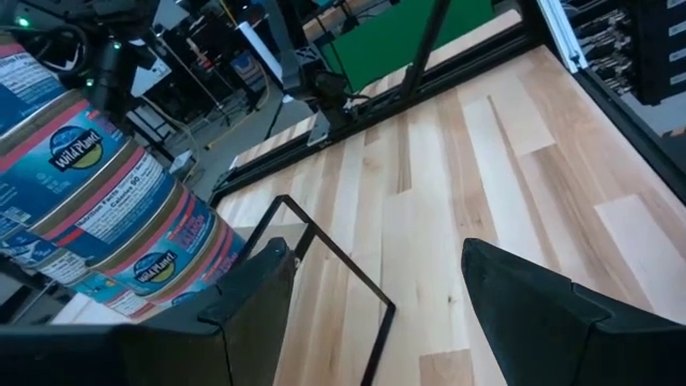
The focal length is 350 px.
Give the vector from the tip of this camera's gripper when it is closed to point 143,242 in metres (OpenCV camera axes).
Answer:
(-0.142, 0.011, 0.115)

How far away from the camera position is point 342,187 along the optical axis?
1.882ft

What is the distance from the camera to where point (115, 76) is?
0.436 m

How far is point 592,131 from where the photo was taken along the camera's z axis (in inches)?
14.64

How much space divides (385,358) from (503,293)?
0.277 m

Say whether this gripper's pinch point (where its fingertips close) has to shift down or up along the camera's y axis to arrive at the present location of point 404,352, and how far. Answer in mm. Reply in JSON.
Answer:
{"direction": "down", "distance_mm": 126}

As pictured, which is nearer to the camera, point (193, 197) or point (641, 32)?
point (193, 197)

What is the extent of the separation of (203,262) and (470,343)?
227mm

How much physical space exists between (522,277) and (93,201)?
229mm

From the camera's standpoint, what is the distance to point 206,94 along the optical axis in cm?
477.2

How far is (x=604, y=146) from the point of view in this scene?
0.351 meters

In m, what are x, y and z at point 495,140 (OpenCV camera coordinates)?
(0.192, -0.071, 0.445)

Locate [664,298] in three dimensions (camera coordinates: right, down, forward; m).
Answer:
(0.223, 0.072, 0.241)

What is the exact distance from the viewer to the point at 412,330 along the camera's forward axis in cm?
33.1

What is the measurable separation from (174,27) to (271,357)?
204.01 inches

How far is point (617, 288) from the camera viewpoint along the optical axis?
0.260 m

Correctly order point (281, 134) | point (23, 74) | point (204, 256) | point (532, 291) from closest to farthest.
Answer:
point (532, 291) → point (23, 74) → point (204, 256) → point (281, 134)

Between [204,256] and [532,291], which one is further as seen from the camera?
[204,256]

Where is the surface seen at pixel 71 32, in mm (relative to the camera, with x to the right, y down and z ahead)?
(-333, -198, 415)

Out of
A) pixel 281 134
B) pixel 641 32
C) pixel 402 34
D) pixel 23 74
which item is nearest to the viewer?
pixel 23 74

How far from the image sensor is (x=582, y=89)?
423 mm

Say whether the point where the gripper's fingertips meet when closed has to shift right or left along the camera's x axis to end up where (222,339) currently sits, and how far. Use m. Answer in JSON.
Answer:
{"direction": "left", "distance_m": 0.031}

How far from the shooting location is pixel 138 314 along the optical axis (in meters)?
0.303

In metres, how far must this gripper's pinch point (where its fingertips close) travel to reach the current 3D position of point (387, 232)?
0.337

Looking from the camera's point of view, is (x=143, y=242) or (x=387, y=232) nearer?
(x=143, y=242)

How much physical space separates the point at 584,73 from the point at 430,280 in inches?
13.26

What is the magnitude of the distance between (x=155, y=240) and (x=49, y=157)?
0.244 ft
